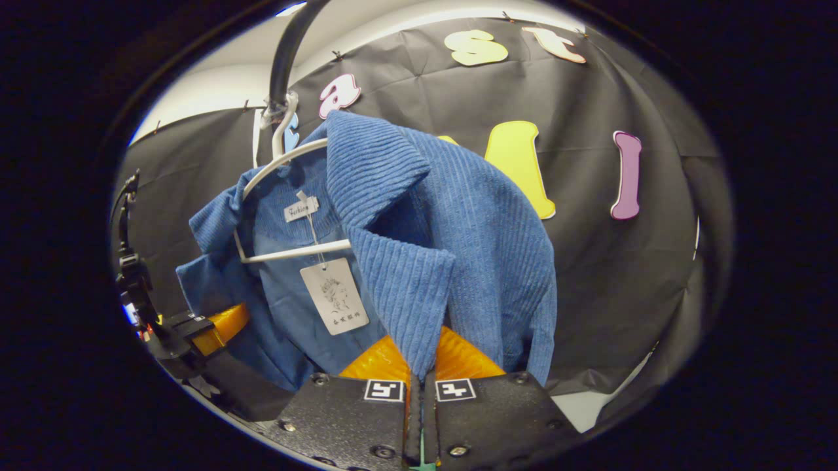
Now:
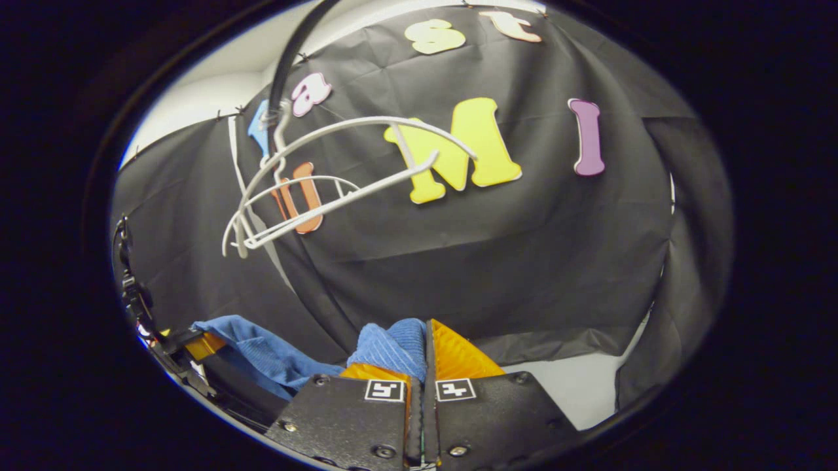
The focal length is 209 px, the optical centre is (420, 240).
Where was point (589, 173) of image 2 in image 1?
[624, 217]
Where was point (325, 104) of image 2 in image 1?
[353, 109]
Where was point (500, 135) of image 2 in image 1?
[538, 166]
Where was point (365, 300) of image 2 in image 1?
hidden
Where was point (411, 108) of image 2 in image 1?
[444, 124]
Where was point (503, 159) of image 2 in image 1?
[538, 194]
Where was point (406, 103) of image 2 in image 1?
[439, 118]
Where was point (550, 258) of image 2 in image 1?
[568, 302]
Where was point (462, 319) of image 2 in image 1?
hidden
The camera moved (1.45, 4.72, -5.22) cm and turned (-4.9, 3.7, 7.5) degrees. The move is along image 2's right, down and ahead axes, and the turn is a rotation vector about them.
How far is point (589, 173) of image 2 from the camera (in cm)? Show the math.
In image 1: (624, 217)
Lens distortion: too large to triangulate
Estimated depth ≈ 43.7 cm
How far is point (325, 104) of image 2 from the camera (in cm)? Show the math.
In image 1: (353, 109)
Lens distortion: too large to triangulate
Estimated depth ≈ 56.2 cm
